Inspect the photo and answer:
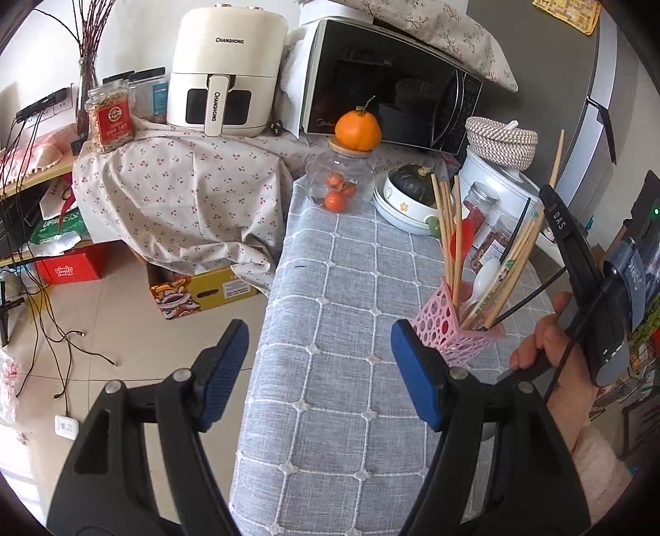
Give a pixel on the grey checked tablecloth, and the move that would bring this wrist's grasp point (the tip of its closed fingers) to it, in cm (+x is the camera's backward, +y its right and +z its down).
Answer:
(331, 412), offset (-9.8, 1.3, 12.3)

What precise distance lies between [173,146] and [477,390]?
1.786ft

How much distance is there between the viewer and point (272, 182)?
49.3cm

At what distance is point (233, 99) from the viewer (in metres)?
0.399

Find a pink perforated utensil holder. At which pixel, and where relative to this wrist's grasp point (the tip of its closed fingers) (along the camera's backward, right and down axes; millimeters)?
[448, 335], offset (-93, 130, 42)

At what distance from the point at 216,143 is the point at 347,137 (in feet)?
0.820

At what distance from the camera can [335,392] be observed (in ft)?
0.807

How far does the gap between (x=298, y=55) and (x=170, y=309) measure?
0.649m

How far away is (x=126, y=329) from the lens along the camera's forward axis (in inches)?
20.54

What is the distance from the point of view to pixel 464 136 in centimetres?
54.3

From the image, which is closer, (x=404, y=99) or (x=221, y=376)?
(x=221, y=376)

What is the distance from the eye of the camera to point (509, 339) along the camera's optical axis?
32.7 centimetres

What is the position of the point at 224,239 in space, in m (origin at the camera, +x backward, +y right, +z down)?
(-0.556, -0.217, -0.046)

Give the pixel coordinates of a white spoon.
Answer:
(484, 276)

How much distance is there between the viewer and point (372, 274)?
380mm

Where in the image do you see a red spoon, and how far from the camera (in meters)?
(465,237), 0.216 meters

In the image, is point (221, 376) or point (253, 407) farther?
point (253, 407)

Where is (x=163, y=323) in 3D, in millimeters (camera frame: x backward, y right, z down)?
(-570, -411, 170)

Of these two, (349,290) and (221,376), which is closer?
(221,376)

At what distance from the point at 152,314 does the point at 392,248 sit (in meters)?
0.629

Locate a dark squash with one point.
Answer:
(412, 183)

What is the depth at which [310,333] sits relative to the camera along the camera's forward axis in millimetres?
293
